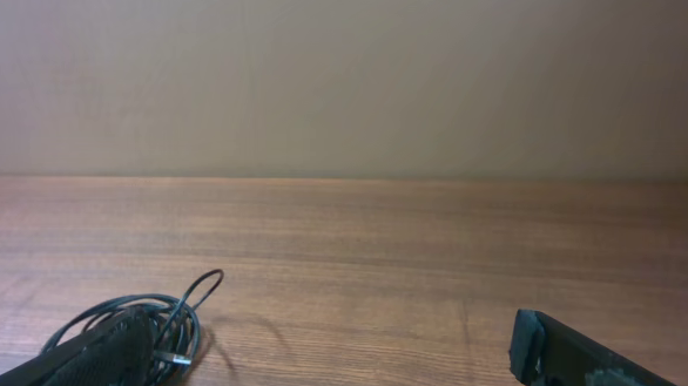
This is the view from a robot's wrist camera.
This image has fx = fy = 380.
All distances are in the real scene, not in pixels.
How far apart, point to point, are the spot at (x=332, y=66) and the spot at (x=240, y=9)? A rough figure will do. Answer: 15 cm
Which is closer to where the photo was taken from, the spot at (x=678, y=323) or the spot at (x=105, y=61)? Answer: the spot at (x=678, y=323)
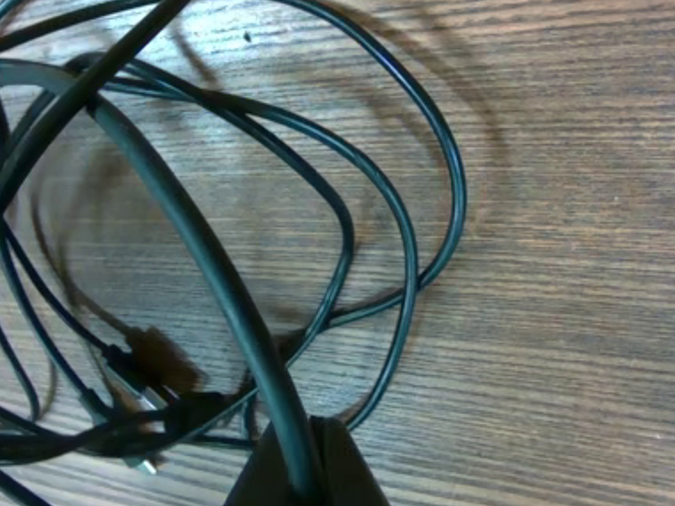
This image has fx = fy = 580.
How far apart, point to point, are the spot at (x=492, y=80) and the spot at (x=219, y=348)? A rough figure will do. Answer: 12 cm
Which is closer to where the photo was taken from, the spot at (x=397, y=494) or the spot at (x=492, y=80)? Answer: the spot at (x=492, y=80)
